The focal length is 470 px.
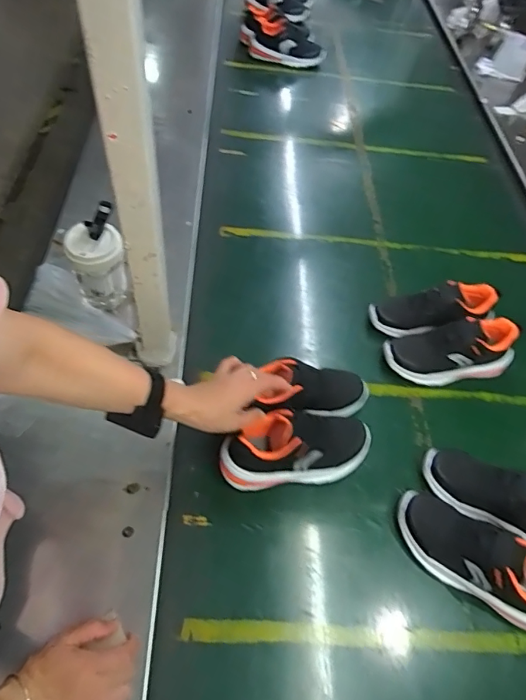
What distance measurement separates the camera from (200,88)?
1.28 meters

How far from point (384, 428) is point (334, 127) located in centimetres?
98.5

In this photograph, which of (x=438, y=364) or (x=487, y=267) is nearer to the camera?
(x=438, y=364)

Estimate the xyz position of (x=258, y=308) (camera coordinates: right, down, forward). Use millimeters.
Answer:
(-10, -79, 878)

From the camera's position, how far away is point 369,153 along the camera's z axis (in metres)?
1.21

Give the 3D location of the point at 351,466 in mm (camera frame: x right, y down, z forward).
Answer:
(128, 169, 692)

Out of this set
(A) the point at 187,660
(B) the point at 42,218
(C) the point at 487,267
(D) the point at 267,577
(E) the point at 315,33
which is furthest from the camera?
(B) the point at 42,218

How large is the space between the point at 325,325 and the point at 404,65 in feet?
4.20

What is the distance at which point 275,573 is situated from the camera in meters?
0.64

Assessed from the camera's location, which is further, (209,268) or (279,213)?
(279,213)

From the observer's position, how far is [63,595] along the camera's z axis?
24.69 inches

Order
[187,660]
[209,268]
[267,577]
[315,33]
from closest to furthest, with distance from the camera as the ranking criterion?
[187,660] → [267,577] → [209,268] → [315,33]

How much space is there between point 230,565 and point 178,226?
62.7 centimetres

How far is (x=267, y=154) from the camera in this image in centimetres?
116.1

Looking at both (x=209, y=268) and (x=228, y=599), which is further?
(x=209, y=268)

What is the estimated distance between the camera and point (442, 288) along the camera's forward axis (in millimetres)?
838

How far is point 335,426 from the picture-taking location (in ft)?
2.33

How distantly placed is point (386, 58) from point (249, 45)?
0.55 m

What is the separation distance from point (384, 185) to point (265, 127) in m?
0.36

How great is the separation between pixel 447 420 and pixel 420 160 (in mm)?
713

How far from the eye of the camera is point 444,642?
0.62 metres

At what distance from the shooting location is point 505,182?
113.0 cm

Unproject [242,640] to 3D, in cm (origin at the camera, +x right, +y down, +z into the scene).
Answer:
(-2.6, 35.7, 59.4)
